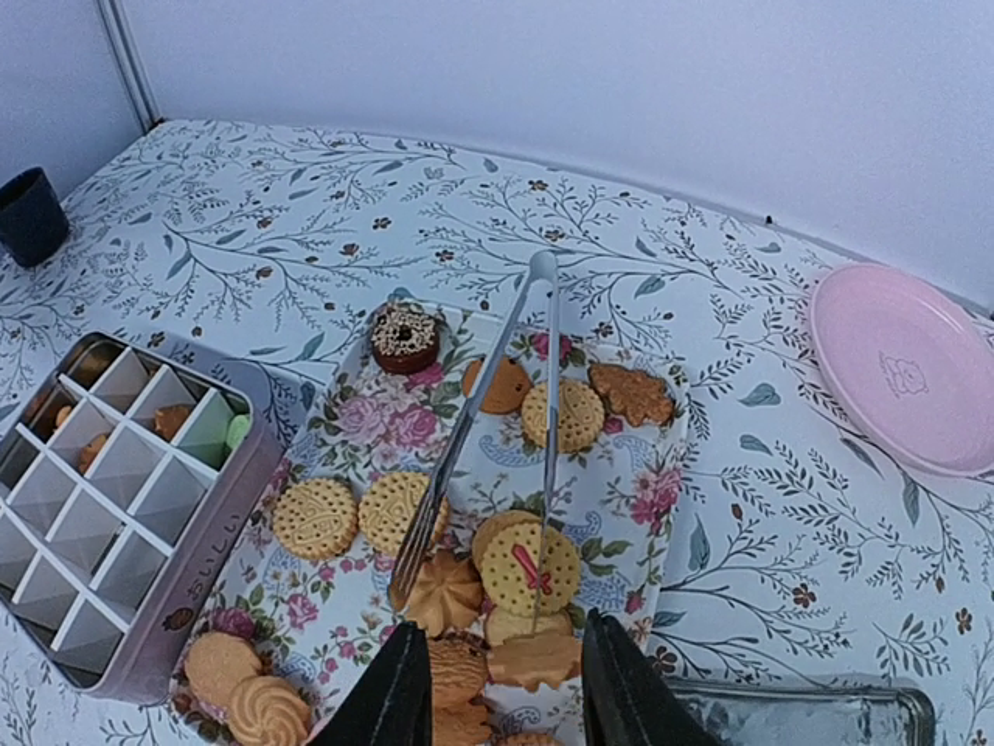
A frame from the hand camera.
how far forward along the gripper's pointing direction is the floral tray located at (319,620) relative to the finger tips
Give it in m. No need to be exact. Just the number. 0.10
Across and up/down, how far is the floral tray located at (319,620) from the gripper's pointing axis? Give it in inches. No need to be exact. 4 left; 5 down
